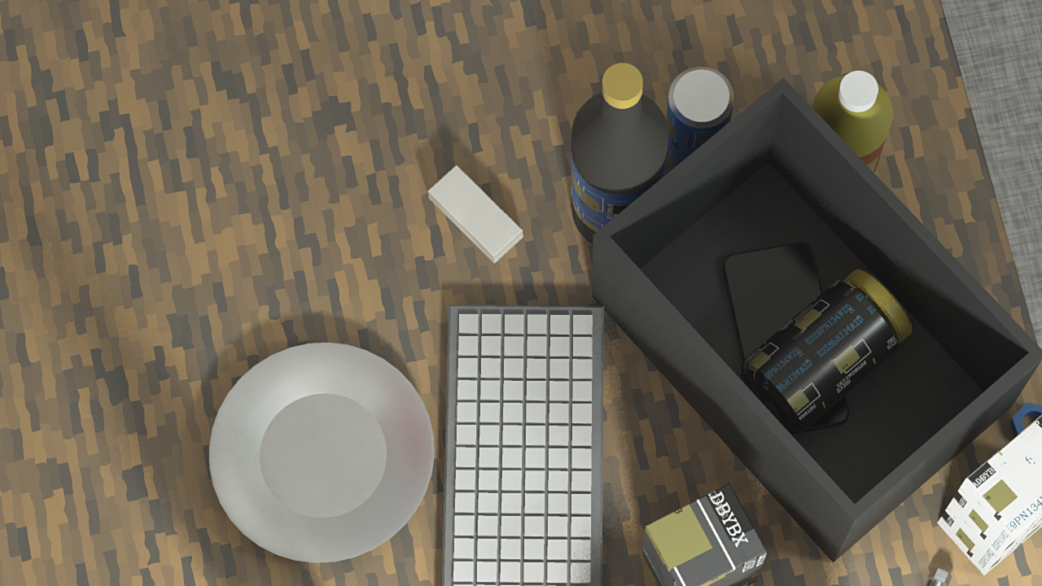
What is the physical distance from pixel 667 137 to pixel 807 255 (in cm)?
22.0

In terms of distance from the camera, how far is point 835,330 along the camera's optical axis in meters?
2.17

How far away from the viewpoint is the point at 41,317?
2.28 metres

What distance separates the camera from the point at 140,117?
7.628 feet

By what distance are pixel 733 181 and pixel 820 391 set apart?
8.18 inches

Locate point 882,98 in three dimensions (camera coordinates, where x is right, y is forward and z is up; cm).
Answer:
(28.9, 216.5, 15.6)

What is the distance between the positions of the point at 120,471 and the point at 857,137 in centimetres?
66.4

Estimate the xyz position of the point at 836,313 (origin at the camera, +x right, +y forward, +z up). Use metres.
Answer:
(0.254, 2.175, -0.017)

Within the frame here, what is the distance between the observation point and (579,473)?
221.2cm

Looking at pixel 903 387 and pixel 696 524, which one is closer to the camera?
pixel 696 524

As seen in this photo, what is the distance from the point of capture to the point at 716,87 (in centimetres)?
218.0

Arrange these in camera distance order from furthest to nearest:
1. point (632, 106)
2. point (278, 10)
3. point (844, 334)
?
point (278, 10), point (844, 334), point (632, 106)

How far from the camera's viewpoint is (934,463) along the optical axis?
214.5 cm

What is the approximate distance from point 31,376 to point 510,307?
40.5 cm

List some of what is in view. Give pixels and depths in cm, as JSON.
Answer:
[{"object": "jar", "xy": [826, 350], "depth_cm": 216.5}, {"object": "block", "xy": [475, 214], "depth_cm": 227.2}]

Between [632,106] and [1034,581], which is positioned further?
[1034,581]

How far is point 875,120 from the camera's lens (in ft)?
7.08

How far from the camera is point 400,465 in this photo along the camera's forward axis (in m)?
2.23
